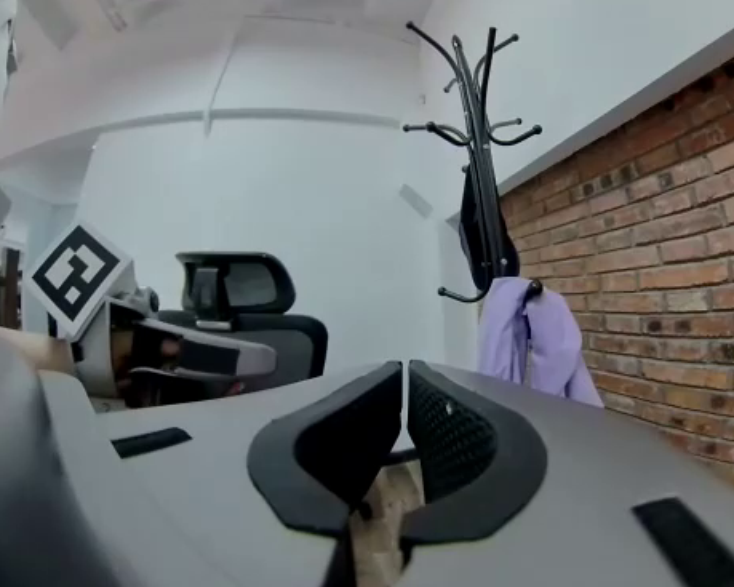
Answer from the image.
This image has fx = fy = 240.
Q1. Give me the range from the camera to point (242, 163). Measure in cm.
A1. 120.2 cm

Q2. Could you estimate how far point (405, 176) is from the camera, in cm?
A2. 121.4 cm

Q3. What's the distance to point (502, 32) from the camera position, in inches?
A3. 19.0 in

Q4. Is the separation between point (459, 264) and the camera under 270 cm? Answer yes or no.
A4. yes

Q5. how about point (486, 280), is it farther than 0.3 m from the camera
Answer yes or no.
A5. yes

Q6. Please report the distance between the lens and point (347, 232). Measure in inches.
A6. 50.7 in

